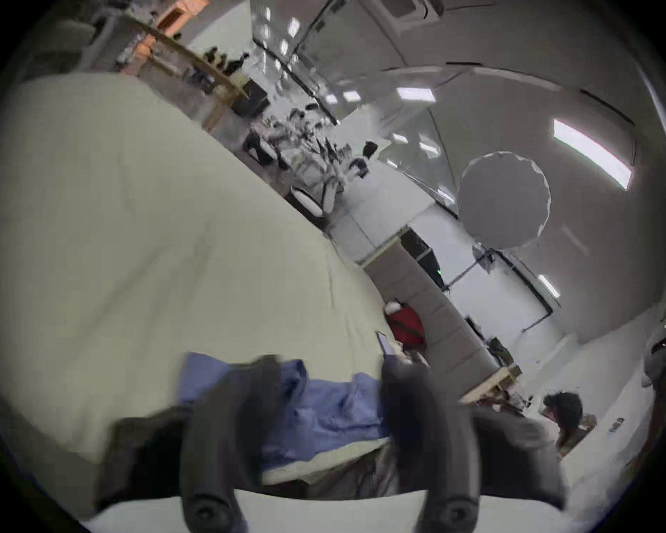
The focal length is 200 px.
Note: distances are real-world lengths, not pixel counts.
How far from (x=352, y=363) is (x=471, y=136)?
6.851 metres

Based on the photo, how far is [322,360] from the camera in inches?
16.11

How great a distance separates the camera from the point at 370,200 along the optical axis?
11.422 ft

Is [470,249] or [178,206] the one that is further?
[470,249]

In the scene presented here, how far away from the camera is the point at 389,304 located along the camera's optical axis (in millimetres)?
1199

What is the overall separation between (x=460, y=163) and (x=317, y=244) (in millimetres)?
7614

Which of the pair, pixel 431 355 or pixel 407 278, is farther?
pixel 407 278

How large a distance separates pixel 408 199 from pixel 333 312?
9.773ft

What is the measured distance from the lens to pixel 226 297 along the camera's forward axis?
307mm

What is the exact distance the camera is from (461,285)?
20.885 ft

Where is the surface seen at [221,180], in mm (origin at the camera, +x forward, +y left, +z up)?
(594, 382, 296)

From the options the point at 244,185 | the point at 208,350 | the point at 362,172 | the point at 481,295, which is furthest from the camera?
the point at 481,295

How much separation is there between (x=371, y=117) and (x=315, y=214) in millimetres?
4619

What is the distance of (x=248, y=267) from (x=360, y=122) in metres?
6.341

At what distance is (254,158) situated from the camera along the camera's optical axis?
3.158m

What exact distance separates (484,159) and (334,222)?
2822 mm

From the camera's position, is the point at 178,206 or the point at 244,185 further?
the point at 244,185

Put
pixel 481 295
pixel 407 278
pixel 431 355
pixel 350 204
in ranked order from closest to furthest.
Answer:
pixel 431 355, pixel 407 278, pixel 350 204, pixel 481 295

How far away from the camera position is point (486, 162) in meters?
1.233

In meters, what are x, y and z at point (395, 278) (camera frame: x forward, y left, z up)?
(1.354, -0.426, -0.083)

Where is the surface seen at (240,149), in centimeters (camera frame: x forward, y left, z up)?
(325.2, 178.0, 226.8)

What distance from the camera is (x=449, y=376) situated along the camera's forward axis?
822 mm

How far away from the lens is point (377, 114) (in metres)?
4.934
